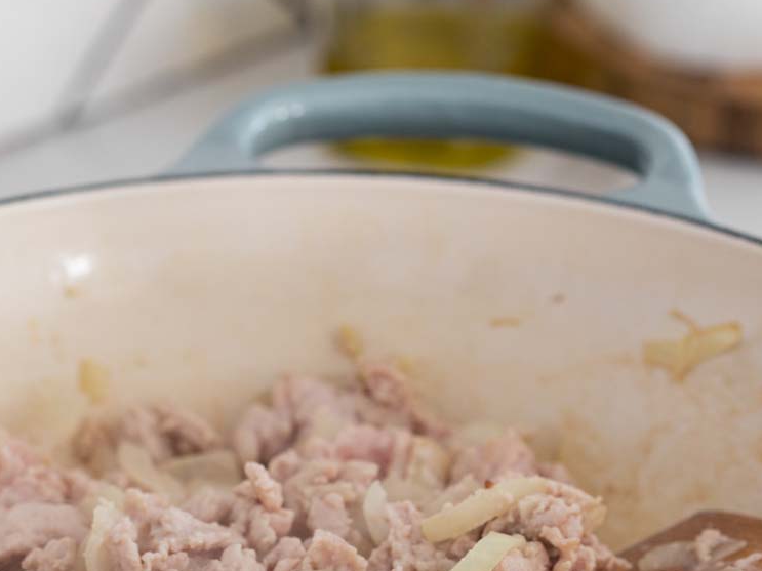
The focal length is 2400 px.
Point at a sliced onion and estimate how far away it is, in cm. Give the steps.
Location: (480, 507)
Edge pixels: (424, 534), (546, 478)
Size in pixels = sqrt((546 - 424)**2 + (534 - 478)**2) = 134 px
True size ~ 3.1 cm
Distance from the camera = focal length * true size / size in pixels = 2400 * 3.1 / 134 = 55.5 cm
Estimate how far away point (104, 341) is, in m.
0.622
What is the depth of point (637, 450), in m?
0.605
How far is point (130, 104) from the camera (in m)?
0.828
